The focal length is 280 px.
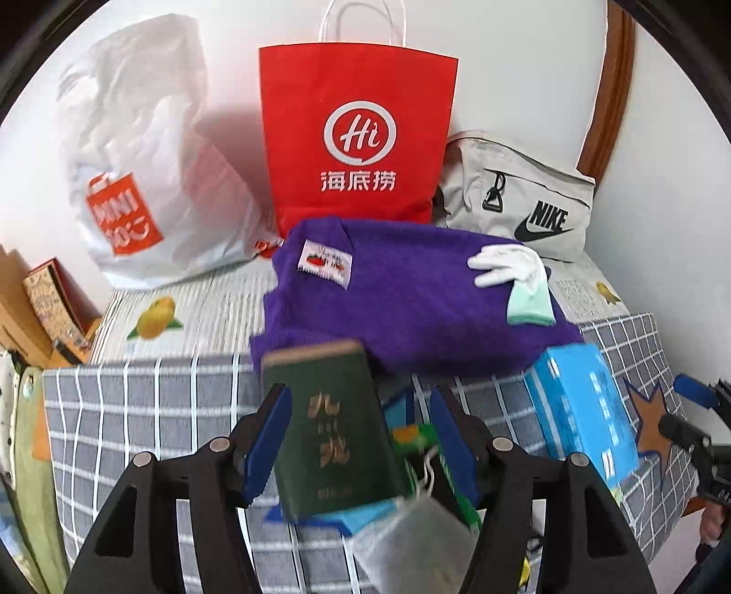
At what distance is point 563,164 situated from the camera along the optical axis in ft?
1.154

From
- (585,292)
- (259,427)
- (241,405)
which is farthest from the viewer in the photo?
(585,292)

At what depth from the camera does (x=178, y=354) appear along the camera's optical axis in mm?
253

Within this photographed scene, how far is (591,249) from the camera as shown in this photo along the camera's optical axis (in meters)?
0.547

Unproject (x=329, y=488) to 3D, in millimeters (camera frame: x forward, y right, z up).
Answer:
(144, -19, -101)

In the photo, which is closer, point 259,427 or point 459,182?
point 259,427

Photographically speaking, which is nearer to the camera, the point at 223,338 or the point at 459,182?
the point at 223,338

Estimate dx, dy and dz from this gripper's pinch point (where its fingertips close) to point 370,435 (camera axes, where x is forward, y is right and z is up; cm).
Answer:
(3.7, 0.7, -4.0)

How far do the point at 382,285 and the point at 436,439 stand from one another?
191 millimetres

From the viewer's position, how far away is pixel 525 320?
30.1 cm

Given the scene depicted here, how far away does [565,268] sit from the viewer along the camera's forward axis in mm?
414

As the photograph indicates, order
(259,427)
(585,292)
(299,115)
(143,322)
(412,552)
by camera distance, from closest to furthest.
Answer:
1. (259,427)
2. (412,552)
3. (299,115)
4. (143,322)
5. (585,292)

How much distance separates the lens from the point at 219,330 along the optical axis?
0.919 ft

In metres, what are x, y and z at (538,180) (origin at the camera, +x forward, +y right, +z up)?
(0.341, 0.283, 0.218)

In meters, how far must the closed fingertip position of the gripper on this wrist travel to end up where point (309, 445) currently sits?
0.062

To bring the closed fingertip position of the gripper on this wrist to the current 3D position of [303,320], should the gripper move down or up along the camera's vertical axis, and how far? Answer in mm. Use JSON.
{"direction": "up", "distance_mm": 32}

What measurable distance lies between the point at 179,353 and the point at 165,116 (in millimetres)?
241

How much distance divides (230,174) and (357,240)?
0.188 metres

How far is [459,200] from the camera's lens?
1.280 ft

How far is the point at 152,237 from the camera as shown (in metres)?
0.230

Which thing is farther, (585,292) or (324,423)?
(585,292)

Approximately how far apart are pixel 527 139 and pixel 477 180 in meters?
0.249

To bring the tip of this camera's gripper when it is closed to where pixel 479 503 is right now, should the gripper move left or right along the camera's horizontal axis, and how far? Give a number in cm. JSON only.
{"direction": "right", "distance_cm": 3.3}

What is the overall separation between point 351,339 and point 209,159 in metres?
0.242

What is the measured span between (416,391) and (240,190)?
307mm

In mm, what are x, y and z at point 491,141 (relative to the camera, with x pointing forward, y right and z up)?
(322, 193, 260)

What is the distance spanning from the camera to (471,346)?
0.280 meters
